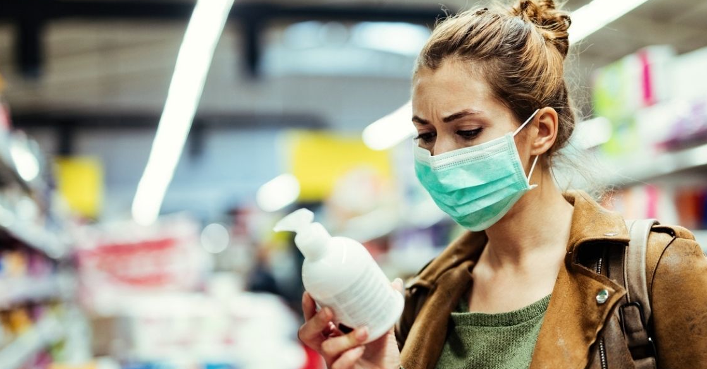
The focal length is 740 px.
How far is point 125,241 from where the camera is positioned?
7217mm

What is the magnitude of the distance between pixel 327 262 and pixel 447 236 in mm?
6004

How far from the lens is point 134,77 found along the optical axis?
693 inches

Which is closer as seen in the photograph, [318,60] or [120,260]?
[120,260]

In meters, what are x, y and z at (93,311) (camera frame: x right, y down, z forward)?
(-2.10, 1.03, 6.02)

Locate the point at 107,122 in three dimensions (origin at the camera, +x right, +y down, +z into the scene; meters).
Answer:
(-5.90, -1.50, 17.85)

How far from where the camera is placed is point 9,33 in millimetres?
13193

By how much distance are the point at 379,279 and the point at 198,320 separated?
379cm

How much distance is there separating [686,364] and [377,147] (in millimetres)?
12978

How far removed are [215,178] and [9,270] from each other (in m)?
17.1

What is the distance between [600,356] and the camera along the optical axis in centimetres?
147

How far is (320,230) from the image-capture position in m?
1.49

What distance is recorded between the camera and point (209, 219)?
73.8 feet

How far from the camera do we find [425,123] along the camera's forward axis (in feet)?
5.71

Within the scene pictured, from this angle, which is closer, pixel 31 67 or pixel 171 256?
pixel 171 256

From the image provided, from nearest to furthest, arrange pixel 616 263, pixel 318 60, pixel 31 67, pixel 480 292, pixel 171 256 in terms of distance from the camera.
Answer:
pixel 616 263 → pixel 480 292 → pixel 171 256 → pixel 31 67 → pixel 318 60

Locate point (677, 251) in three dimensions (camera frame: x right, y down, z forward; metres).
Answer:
(0.64, 0.13, 1.47)

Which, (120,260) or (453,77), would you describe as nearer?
(453,77)

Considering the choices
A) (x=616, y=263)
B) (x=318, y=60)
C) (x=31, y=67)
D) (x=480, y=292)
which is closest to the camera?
(x=616, y=263)

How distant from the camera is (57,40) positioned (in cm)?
1424

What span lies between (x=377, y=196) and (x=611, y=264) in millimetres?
8625

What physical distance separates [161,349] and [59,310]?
2939 mm

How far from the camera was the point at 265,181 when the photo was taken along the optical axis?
21810mm
